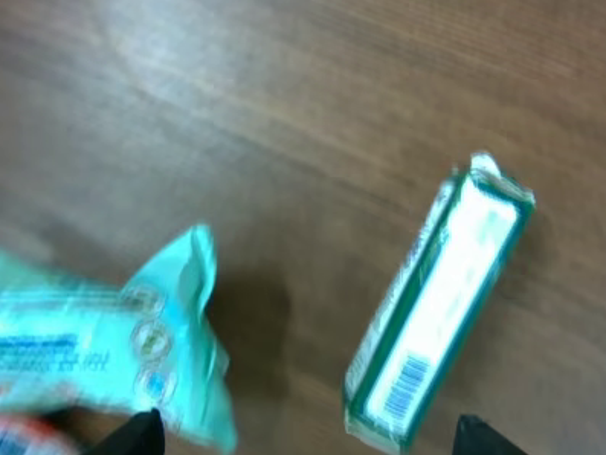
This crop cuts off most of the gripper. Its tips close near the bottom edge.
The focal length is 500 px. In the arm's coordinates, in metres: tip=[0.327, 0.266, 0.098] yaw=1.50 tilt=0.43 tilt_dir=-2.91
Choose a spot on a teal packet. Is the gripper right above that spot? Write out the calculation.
Teal packet: at (72, 339)
Spot straight below the gripper: (343, 336)
Error right in the image ~ -0.091 m
Error up in the image ~ 0.004 m
Image right, in the arm's axes = (cos(yaw), sin(yaw)) = (cos(1.50), sin(1.50)) = (0.071, 0.997)
Image up, in the arm's axes = (-sin(yaw), cos(yaw)) = (-0.997, 0.071)
Move = error right * image right + error up * image up = -0.091 * (0.071, 0.997) + 0.004 * (-0.997, 0.071) = (-0.010, -0.090) m
New position = tip + move = (0.327, 0.266) + (-0.010, -0.090) = (0.317, 0.176) m
Distance to move = sqrt((-0.010)**2 + (-0.090)**2) = 0.091 m
Lined up (within 0.02 m)? 0.091 >= 0.02, so no
